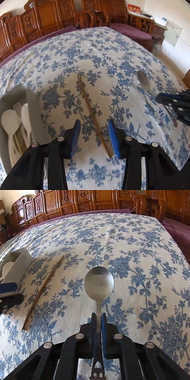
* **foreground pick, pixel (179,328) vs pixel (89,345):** pixel (89,345)
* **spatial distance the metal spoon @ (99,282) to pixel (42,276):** 0.166 metres
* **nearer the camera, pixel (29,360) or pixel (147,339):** pixel (29,360)
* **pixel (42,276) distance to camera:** 0.234 metres
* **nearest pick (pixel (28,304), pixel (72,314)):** pixel (72,314)
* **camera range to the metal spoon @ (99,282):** 0.144 metres
